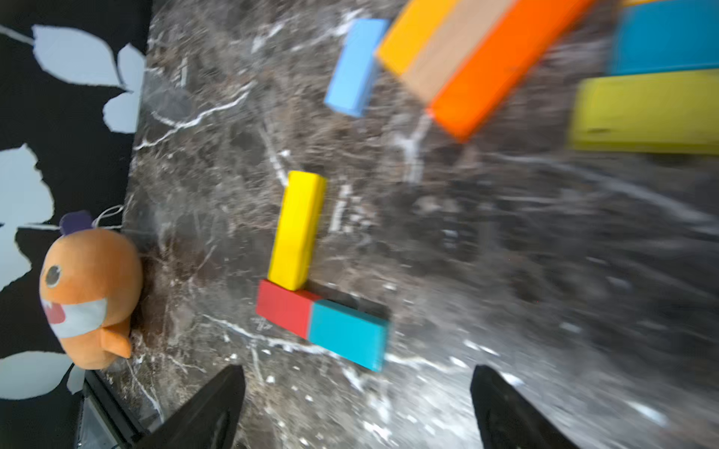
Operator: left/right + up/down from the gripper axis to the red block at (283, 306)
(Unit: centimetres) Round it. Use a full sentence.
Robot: Move the gripper 6 cm to the left and 6 cm down.
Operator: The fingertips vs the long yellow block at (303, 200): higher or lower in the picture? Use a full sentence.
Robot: The fingertips are lower in the picture.
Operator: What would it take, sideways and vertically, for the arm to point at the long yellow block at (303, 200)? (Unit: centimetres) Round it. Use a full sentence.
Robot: In the plane normal to the approach direction, the tool must move to align with the long yellow block at (303, 200) by 4 cm to the left and 2 cm up.
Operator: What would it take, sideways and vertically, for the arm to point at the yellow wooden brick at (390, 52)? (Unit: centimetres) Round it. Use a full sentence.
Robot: In the plane normal to the approach direction, the tool must move to align with the yellow wooden brick at (390, 52) by 2 cm to the right and 11 cm up.
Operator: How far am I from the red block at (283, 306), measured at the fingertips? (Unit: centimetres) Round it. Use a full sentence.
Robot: Right now, the red block at (283, 306) is 13 cm from the gripper tips.
